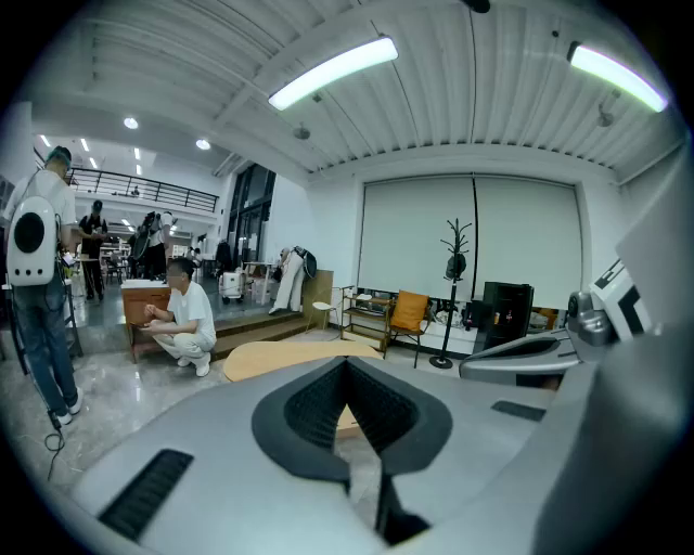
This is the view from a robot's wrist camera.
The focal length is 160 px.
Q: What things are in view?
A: There are several people, an orange chair, a black coat stand, a wooden cabinet, window blinds and ceiling lights.
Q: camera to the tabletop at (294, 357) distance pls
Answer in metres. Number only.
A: 0.98
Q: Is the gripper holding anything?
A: No, nothing visible.
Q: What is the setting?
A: A large indoor room with a shiny grey floor.
